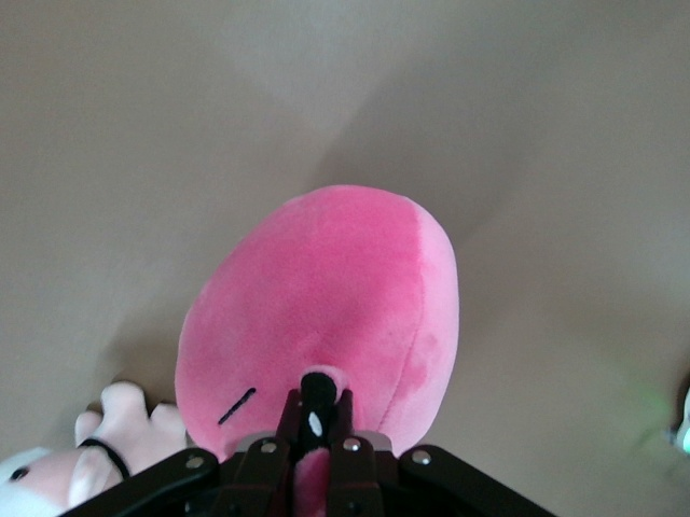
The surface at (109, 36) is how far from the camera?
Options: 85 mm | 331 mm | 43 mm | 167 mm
331 mm
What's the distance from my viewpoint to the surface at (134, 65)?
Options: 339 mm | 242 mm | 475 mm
339 mm
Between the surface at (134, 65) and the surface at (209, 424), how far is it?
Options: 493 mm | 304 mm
304 mm
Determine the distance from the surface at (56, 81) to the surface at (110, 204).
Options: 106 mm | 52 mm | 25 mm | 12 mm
106 mm
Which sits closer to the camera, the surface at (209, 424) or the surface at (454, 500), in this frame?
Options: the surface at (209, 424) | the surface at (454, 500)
the surface at (454, 500)
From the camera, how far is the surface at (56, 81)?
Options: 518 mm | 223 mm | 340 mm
340 mm
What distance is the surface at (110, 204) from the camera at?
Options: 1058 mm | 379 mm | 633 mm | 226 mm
379 mm
